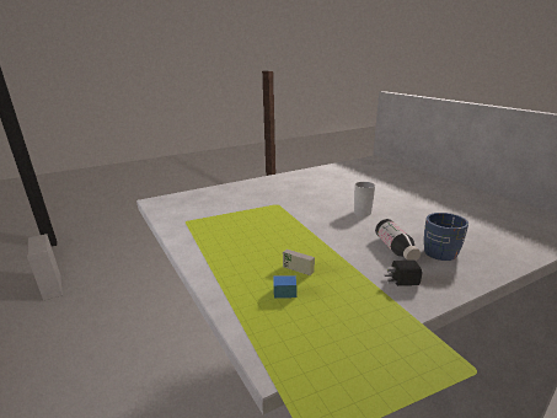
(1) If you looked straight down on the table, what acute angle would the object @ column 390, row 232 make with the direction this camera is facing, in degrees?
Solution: 11
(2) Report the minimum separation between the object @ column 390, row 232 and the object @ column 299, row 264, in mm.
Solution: 172
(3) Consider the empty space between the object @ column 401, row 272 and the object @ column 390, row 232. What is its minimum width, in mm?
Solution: 28
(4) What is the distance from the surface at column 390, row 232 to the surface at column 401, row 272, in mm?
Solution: 142
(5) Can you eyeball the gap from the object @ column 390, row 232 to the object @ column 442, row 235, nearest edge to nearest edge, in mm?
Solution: 23
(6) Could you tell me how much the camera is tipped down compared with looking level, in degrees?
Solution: 23
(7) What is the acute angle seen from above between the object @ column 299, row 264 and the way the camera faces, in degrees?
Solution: 56
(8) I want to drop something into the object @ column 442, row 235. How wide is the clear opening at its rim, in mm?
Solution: 71
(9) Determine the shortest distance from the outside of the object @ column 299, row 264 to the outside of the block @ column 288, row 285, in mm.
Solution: 48
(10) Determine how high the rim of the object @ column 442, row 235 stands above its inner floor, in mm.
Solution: 71
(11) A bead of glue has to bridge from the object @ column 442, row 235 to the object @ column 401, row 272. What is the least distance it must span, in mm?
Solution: 80
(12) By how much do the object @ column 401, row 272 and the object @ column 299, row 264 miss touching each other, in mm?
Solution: 130
